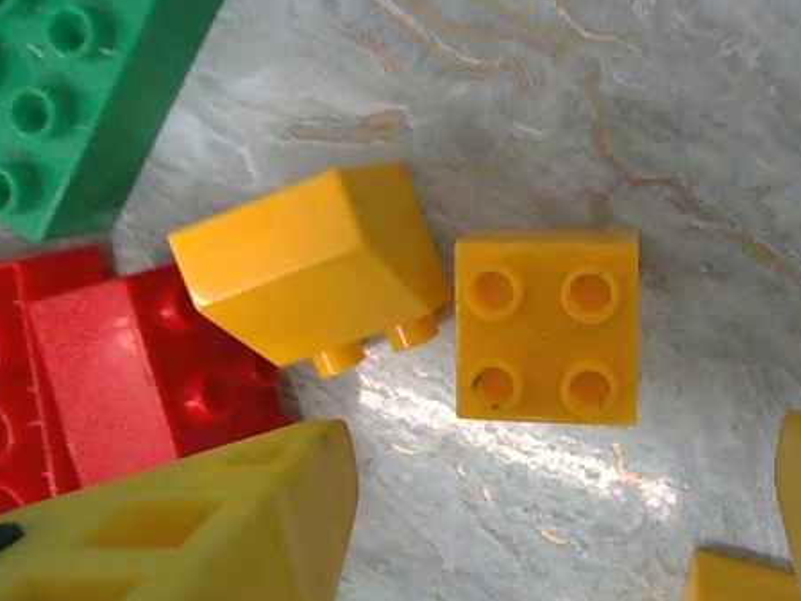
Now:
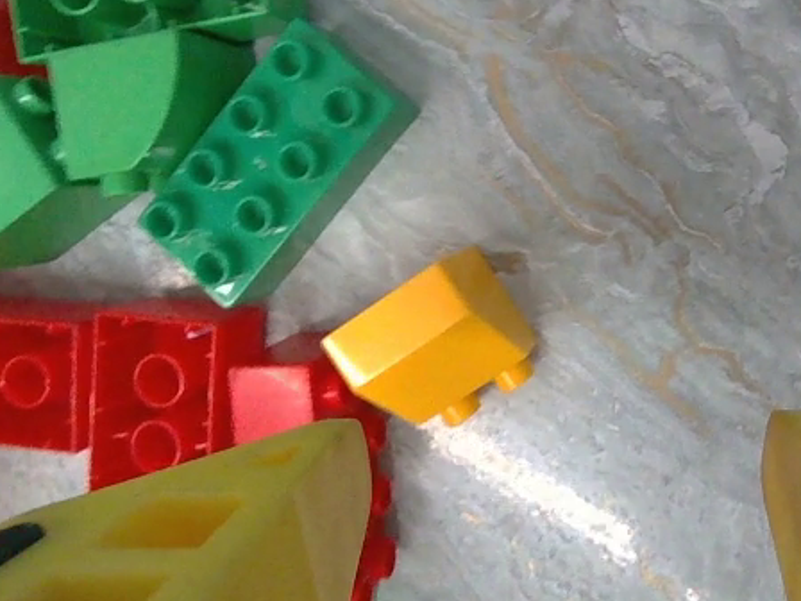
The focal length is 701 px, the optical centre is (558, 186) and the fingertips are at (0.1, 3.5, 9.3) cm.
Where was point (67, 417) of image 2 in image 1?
out of view
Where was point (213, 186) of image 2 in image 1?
out of view
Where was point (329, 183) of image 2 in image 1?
[126, 57]
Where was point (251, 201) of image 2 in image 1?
[26, 94]
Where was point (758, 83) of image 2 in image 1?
out of view
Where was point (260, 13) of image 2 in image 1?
out of view
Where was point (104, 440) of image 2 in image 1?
out of view
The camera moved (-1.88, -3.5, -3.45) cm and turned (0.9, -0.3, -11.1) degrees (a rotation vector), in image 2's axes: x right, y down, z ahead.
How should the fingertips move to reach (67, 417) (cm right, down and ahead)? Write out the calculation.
Same point in image 1: out of view, so can't triangulate
Estimated depth ≈ 16.8 cm
Right of the camera ≈ -12.0 cm
Down from the camera ≈ 5.6 cm
Offset = (right, down, depth) - fingertips = (-12.0, 5.6, 16.8) - (0.1, 3.5, 9.3) = (-12.1, 2.1, 7.5) cm
Is that point where the fingertips would close? no
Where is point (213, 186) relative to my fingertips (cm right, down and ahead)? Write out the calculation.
Same point in image 1: out of view, so can't triangulate
Estimated depth ≈ 15.8 cm
Right of the camera = (x - centre x) × depth / focal length = (213 - 558) × 15.8 / 701 = -7.8 cm
Down from the camera = (y - centre y) × depth / focal length = (186 - 186) × 15.8 / 701 = 0.0 cm
Offset = (right, down, depth) - fingertips = (-7.8, 0.0, 15.8) - (0.1, 3.5, 9.3) = (-7.9, -3.5, 6.5) cm
Is that point where the fingertips would close? no
